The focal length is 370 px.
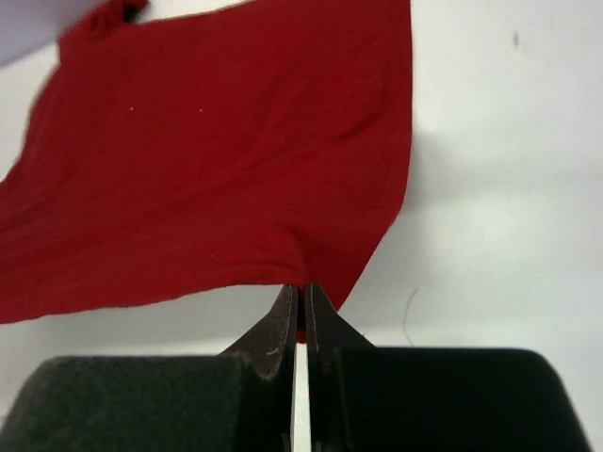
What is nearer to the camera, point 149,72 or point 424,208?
point 424,208

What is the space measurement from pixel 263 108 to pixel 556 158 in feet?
0.96

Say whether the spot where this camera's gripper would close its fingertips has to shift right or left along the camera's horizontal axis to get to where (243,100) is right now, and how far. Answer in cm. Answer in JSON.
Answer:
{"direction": "left", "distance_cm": 7.0}

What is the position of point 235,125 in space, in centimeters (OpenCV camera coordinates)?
(-8.2, -11.9, 42.8)

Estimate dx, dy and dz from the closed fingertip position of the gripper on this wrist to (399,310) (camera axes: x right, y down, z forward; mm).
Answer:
(91, 54, 201)

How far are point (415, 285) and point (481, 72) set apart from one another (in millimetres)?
218

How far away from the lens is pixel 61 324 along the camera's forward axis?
0.52 metres

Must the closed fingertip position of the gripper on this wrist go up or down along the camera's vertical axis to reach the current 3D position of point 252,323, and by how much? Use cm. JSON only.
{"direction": "down", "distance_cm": 8.1}

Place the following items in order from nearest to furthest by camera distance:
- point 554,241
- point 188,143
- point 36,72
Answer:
point 554,241
point 188,143
point 36,72

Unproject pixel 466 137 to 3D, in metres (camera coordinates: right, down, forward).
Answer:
(0.154, -0.088, 0.353)

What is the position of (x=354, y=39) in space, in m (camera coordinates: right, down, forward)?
(0.052, -0.204, 0.395)

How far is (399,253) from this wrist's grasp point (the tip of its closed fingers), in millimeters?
229

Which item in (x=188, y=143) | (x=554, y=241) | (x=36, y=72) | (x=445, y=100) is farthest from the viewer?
(x=36, y=72)

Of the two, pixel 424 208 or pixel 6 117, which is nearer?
pixel 424 208

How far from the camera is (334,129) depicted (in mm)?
383

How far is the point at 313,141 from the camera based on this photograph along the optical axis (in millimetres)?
389

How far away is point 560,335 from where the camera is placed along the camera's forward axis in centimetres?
29.9

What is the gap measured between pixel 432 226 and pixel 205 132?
28.0cm

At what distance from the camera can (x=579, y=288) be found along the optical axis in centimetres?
29.9

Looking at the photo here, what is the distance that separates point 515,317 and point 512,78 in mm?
221

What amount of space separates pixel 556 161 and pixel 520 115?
53mm

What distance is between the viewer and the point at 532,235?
0.32 metres

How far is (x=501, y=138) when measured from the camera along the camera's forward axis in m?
0.34

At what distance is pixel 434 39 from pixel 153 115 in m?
0.35

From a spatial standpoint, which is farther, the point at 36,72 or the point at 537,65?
the point at 36,72

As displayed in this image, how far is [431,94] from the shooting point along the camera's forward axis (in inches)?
14.67

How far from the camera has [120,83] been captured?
0.51 metres
